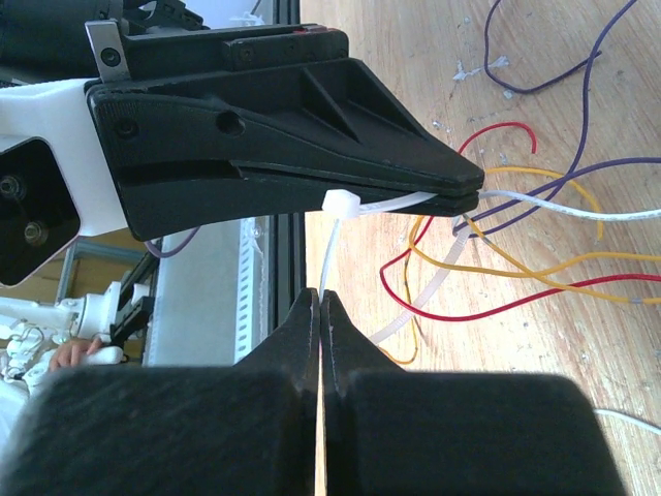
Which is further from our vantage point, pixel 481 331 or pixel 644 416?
pixel 481 331

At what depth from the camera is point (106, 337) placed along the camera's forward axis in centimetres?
94.6

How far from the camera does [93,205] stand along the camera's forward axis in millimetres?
129

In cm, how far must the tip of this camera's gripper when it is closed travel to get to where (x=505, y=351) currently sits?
10.5

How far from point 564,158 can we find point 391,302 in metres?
0.129

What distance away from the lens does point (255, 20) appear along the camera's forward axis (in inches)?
24.12

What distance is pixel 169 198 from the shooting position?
0.134 metres

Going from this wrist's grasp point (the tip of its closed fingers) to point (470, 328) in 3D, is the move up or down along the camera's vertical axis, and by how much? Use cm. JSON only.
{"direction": "down", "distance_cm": 2.3}

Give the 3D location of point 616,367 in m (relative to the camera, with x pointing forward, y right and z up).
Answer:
(0.158, 0.111, -0.046)

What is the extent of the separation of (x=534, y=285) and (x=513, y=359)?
3.6 cm

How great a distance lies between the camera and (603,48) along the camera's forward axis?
0.622ft

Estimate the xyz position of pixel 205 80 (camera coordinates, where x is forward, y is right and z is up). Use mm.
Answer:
(126, -40, 53)

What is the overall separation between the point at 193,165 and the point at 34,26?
103mm

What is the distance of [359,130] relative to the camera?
13.4cm

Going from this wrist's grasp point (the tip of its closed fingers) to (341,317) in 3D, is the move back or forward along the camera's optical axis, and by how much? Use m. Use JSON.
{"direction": "back", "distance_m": 0.037}

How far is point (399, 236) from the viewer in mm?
276

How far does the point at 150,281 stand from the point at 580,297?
843 mm

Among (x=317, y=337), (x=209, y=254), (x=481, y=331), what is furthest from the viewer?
(x=209, y=254)

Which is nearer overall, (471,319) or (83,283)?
(471,319)

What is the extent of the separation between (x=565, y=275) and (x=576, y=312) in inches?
0.68

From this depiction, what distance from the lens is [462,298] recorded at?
0.733ft

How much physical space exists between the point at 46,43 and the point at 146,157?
9.3 centimetres

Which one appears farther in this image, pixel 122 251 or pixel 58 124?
pixel 122 251

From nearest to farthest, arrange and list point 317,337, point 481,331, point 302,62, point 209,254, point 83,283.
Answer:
point 317,337
point 302,62
point 481,331
point 209,254
point 83,283

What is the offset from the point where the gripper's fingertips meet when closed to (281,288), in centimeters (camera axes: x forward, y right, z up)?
(23.6, -4.3, -1.8)

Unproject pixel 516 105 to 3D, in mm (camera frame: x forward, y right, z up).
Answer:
(221, 101, 79)

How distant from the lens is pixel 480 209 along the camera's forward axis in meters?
0.226
